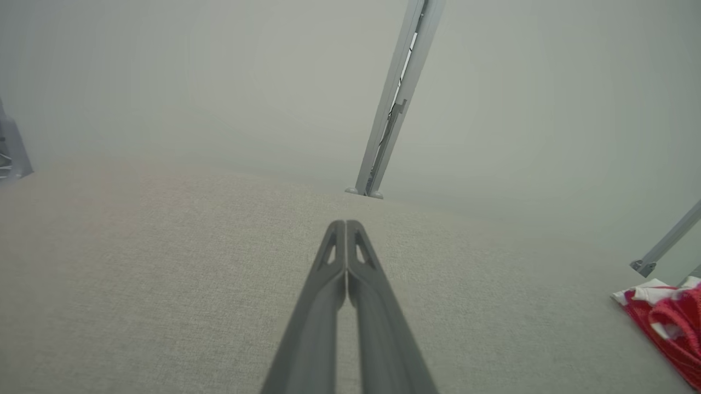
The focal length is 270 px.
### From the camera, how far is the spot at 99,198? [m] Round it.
0.31 meters

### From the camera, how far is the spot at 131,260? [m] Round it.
0.24 meters

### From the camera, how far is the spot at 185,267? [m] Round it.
0.25 meters

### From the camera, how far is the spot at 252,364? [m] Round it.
0.19 meters

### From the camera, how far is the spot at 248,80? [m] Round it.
0.63 meters

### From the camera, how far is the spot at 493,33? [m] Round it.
0.59 meters

